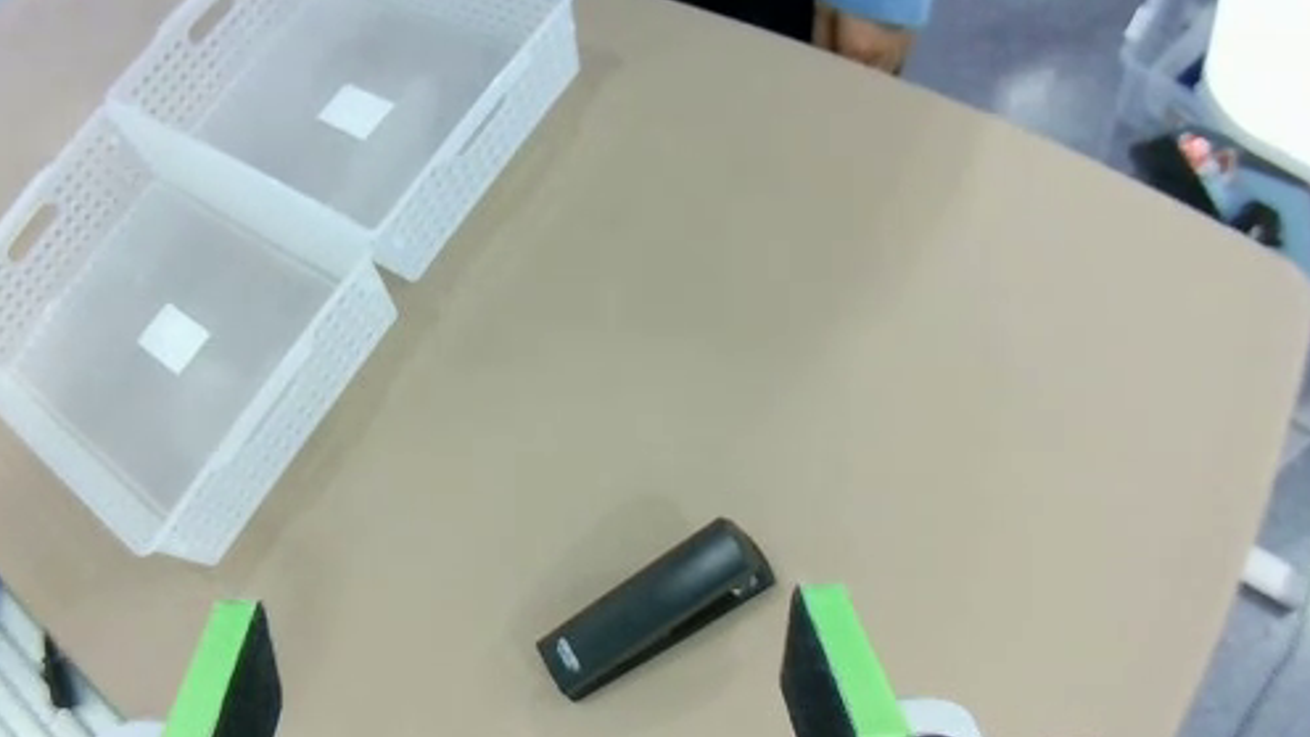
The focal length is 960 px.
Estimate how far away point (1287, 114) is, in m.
0.494
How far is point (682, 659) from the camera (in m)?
0.460
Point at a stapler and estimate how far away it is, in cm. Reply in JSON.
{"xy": [656, 608], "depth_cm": 42.5}
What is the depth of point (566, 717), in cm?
46.2
